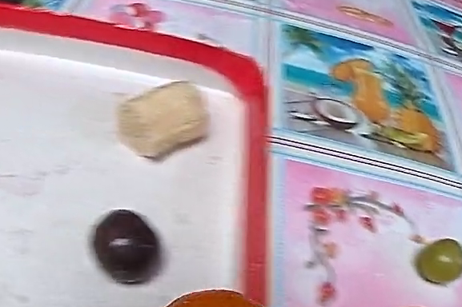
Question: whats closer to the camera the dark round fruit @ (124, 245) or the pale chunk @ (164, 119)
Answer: the dark round fruit

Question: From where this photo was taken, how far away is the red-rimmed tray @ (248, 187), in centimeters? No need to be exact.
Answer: ~24cm

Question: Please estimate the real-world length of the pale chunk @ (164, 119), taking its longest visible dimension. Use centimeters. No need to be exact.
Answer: ~5cm

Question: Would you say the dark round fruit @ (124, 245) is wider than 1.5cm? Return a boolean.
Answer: true

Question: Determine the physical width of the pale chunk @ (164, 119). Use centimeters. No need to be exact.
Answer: ~3cm

